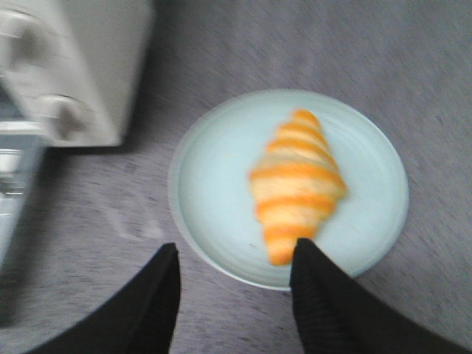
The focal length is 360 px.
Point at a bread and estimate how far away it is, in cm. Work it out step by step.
Location: (297, 184)
Endpoints: (259, 161), (327, 217)
Size in the image = sqrt((327 - 259)**2 + (217 - 161)**2) = 88 px
Actual size ~ 7.4 cm
Depth = focal length * actual size / size in the image = 360 * 7.4 / 88 = 30.3 cm
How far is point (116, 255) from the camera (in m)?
0.311
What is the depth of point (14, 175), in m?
0.317
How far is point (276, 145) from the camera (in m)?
0.324
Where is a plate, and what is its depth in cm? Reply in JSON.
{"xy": [210, 199], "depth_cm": 33.4}
